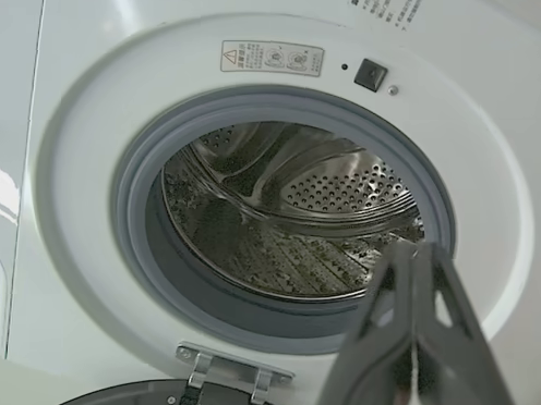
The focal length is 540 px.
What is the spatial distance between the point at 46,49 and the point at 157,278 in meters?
0.258

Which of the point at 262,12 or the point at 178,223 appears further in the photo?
the point at 178,223

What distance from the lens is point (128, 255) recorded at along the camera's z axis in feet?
2.007

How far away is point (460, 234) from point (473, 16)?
0.221 m

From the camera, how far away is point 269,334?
66.1cm

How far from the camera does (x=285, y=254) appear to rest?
965mm

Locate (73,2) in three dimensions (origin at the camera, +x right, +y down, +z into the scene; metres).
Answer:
(-0.140, -0.146, 0.446)

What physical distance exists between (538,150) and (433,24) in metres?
0.144

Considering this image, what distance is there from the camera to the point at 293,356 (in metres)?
0.668

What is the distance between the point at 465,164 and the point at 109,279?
399 millimetres

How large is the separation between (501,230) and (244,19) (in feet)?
0.991

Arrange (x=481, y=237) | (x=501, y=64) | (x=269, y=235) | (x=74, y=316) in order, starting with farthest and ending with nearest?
(x=269, y=235) > (x=74, y=316) > (x=481, y=237) > (x=501, y=64)

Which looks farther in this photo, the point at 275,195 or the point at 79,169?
the point at 275,195

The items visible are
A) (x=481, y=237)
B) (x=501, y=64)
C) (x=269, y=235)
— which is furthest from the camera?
(x=269, y=235)

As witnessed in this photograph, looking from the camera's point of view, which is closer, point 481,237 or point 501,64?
point 501,64

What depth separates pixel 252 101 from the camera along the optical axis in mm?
481

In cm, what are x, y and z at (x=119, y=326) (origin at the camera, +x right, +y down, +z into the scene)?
(-16.8, 14.3, 67.1)

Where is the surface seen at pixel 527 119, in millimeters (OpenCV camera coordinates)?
(209, -71, 417)

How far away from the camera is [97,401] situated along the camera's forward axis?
63.3cm

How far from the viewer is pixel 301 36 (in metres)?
0.438

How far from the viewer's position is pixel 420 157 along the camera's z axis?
0.482m

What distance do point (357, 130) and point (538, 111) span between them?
155mm

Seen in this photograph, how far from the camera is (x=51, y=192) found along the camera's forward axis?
1.864 feet
